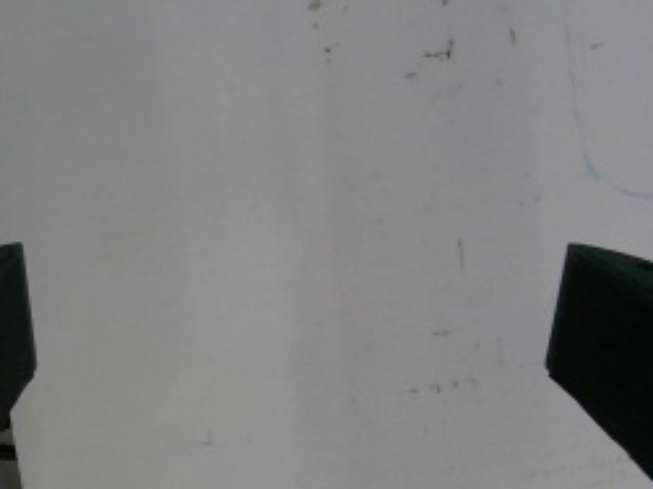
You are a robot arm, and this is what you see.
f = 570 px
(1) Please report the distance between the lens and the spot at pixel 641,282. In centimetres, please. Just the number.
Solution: 8.8
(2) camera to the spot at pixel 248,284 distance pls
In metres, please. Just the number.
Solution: 0.280
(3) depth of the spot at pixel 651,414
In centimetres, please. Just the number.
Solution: 8.6
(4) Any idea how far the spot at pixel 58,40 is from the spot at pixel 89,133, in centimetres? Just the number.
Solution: 4.9
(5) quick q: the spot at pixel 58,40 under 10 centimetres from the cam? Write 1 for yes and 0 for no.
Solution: 0
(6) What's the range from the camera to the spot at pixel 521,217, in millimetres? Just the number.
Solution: 291
